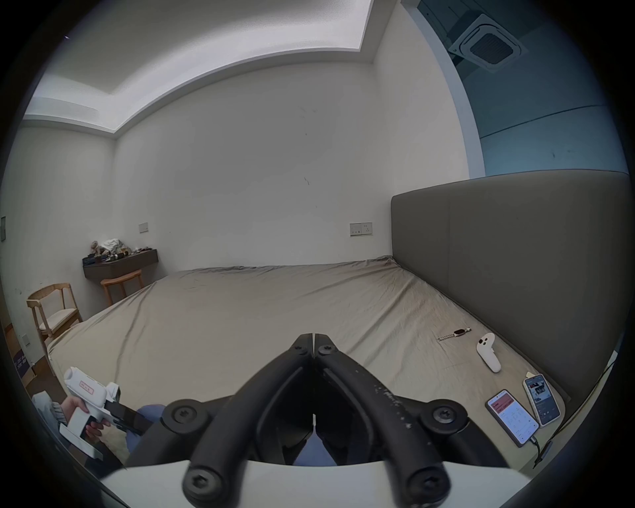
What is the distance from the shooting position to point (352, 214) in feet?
4.618

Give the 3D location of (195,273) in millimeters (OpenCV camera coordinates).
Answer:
(-1077, 164, 1432)

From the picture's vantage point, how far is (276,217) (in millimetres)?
1417

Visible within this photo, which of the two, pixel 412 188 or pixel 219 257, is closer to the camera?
pixel 412 188

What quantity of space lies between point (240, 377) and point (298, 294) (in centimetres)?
56.0

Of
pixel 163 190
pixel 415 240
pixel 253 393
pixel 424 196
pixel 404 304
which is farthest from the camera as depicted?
pixel 163 190

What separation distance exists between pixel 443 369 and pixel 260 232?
142.1 centimetres

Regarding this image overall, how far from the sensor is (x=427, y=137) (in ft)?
2.523

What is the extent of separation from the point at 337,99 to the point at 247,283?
1.590 meters

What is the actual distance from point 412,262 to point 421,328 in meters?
0.601

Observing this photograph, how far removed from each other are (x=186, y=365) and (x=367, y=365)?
530 millimetres

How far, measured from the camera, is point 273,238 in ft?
4.761

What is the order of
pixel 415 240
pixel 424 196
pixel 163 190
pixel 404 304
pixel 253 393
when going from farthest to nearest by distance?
pixel 163 190, pixel 415 240, pixel 424 196, pixel 404 304, pixel 253 393

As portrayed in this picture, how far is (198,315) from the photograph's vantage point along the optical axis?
725mm

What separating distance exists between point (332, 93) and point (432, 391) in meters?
1.889

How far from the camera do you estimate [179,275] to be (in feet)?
4.522

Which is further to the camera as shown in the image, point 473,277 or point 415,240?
point 415,240

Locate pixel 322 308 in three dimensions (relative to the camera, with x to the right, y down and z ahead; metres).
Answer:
(0.022, 0.228, 0.779)

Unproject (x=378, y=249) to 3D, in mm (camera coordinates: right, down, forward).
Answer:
(488, -37, 1461)

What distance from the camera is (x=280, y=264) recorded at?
1.495 m

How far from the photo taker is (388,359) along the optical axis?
0.441 meters

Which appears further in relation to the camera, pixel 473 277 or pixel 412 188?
pixel 412 188

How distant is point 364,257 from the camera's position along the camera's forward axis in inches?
58.12
